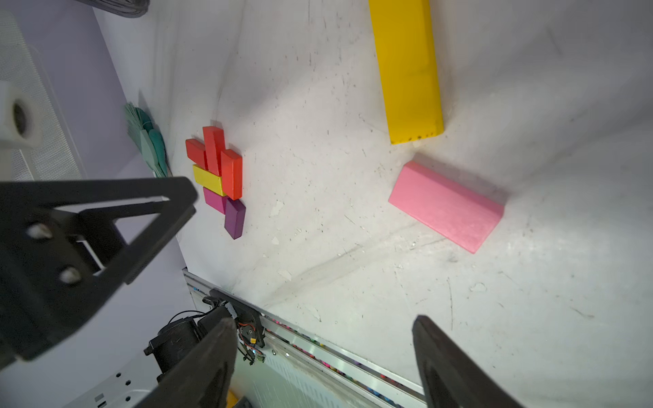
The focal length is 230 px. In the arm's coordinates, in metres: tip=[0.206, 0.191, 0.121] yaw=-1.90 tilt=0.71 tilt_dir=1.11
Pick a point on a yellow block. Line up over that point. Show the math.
Yellow block: pixel (400, 19)
Going straight down, the gripper lands at: (419, 228)
Offset right in the picture ≈ -0.024 m
Offset up in the picture ≈ 0.124 m
Picture right, in the arm's axes = (cos(yaw), sin(yaw)) = (cos(-1.90), sin(-1.90)) = (-0.323, -0.946)
Picture up, in the arm's axes = (-sin(yaw), cos(yaw)) = (0.946, -0.323)
Move = offset right × picture right + offset up × picture up = -0.024 × (-0.323, -0.946) + 0.124 × (0.946, -0.323) = (0.125, -0.017) m
Target = tip + move = (0.206, 0.191) + (0.125, -0.017) = (0.331, 0.174) m
Distance to move = √(0.125² + (-0.017)²) = 0.126 m
Lined up already (within 0.02 m)? 0.126 ≥ 0.02, so no
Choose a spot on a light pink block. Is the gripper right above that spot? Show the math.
Light pink block: pixel (456, 211)
Going straight down, the gripper lands at: (419, 228)
Offset right in the picture ≈ 0.023 m
Offset up in the picture ≈ 0.025 m
Picture right, in the arm's axes = (cos(yaw), sin(yaw)) = (cos(-1.90), sin(-1.90)) = (-0.323, -0.946)
Picture up, in the arm's axes = (-sin(yaw), cos(yaw)) = (0.946, -0.323)
Move = offset right × picture right + offset up × picture up = 0.023 × (-0.323, -0.946) + 0.025 × (0.946, -0.323) = (0.016, -0.030) m
Target = tip + move = (0.206, 0.191) + (0.016, -0.030) = (0.222, 0.161) m
Distance to move = √(0.016² + (-0.030)²) = 0.034 m
Lined up (within 0.02 m)? 0.034 ≥ 0.02, so no
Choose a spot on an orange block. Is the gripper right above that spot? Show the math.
Orange block: pixel (232, 160)
Going straight down, the gripper lands at: (419, 228)
Offset right in the picture ≈ -0.232 m
Offset up in the picture ≈ 0.018 m
Picture right, in the arm's axes = (cos(yaw), sin(yaw)) = (cos(-1.90), sin(-1.90)) = (-0.323, -0.946)
Picture up, in the arm's axes = (-sin(yaw), cos(yaw)) = (0.946, -0.323)
Move = offset right × picture right + offset up × picture up = -0.232 × (-0.323, -0.946) + 0.018 × (0.946, -0.323) = (0.092, 0.214) m
Target = tip + move = (0.206, 0.191) + (0.092, 0.214) = (0.298, 0.405) m
Distance to move = √(0.092² + 0.214²) = 0.233 m
Lined up (within 0.02 m)? 0.233 ≥ 0.02, so no
